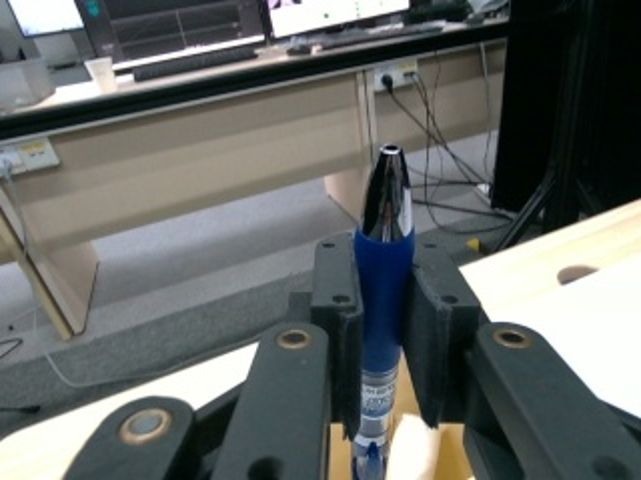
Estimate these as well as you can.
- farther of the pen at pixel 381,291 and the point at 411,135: the point at 411,135
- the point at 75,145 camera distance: 1.3 m
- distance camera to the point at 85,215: 1.4 m
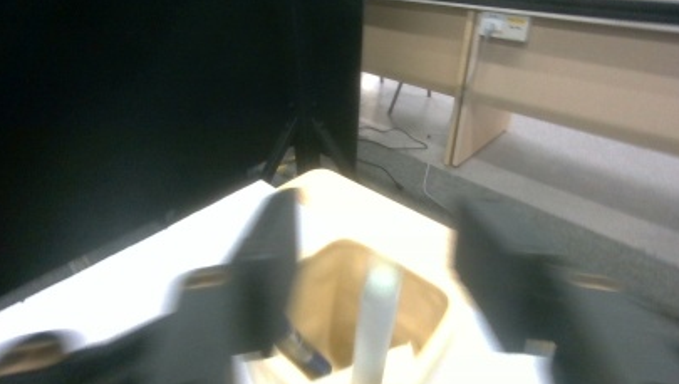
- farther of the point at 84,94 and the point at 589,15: the point at 589,15
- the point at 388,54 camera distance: 1.8 m
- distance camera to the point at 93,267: 0.3 m
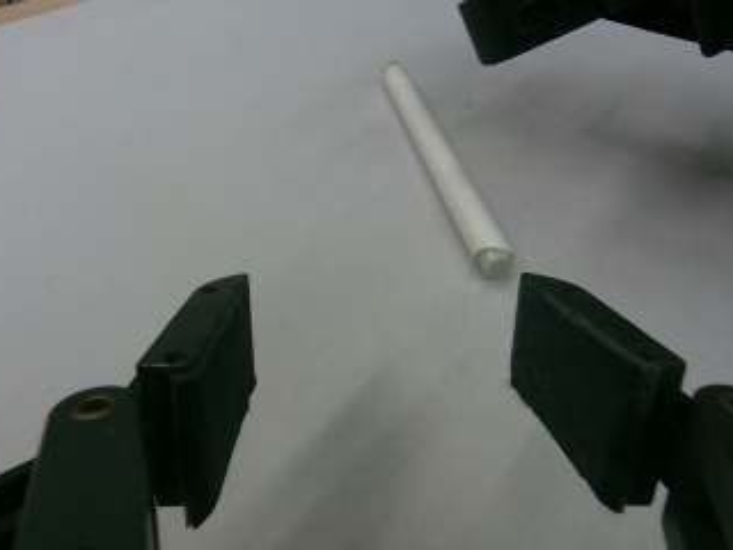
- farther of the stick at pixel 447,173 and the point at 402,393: the stick at pixel 447,173
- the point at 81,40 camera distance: 0.3 m
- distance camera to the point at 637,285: 0.2 m
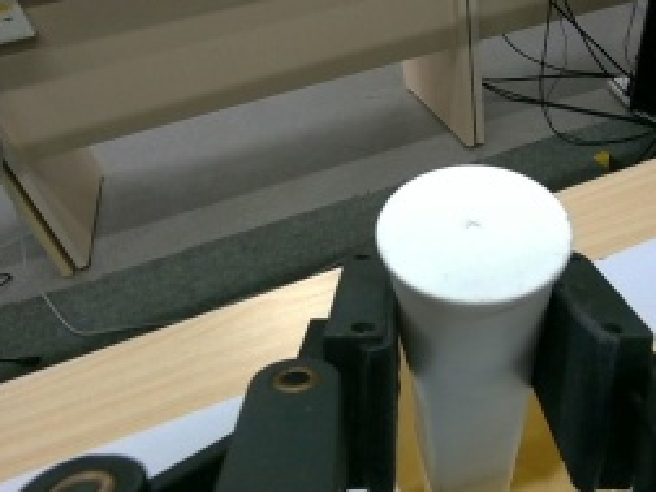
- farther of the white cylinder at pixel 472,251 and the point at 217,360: the point at 217,360
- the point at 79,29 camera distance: 1.4 m
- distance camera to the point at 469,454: 0.1 m
